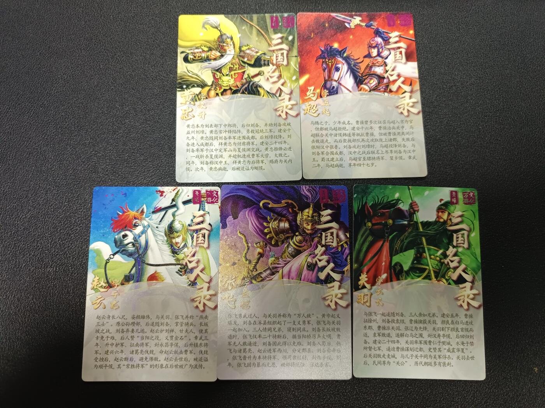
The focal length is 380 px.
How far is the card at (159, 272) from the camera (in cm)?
17.8
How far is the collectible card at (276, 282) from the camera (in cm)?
17.9
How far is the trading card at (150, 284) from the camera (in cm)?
17.8
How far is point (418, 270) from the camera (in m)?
0.179
